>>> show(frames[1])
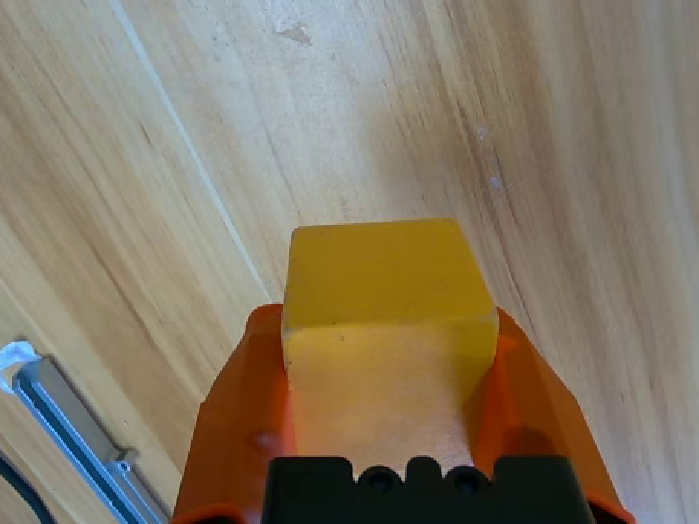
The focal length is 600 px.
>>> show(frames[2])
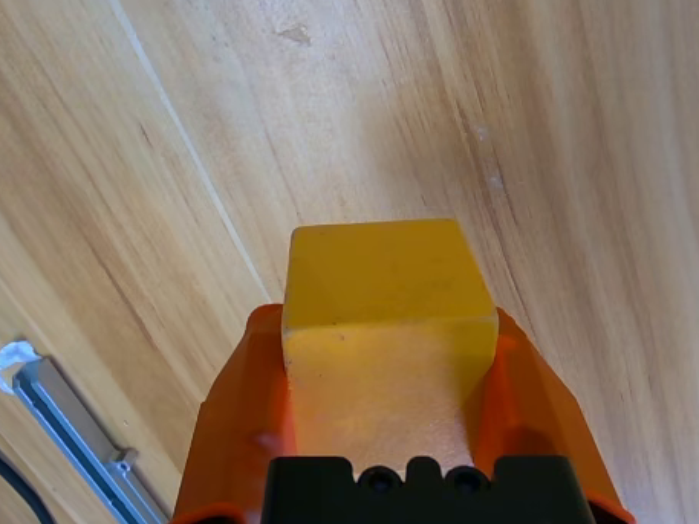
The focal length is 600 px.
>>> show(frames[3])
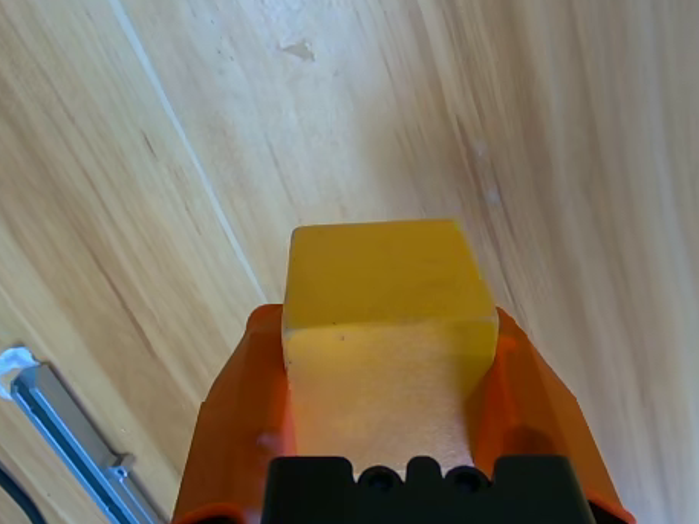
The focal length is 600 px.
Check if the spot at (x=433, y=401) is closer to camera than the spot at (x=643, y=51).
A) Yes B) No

A)

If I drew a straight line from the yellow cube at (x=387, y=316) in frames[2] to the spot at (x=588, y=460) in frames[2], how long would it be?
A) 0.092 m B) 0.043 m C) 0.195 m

B)

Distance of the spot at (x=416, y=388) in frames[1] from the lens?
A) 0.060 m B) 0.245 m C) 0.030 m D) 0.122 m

D)

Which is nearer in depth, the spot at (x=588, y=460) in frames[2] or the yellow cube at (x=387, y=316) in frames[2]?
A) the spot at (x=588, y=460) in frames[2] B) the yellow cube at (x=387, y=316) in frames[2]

A)

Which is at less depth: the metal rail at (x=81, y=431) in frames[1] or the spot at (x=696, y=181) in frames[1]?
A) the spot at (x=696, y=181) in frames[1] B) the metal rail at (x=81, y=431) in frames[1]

A)

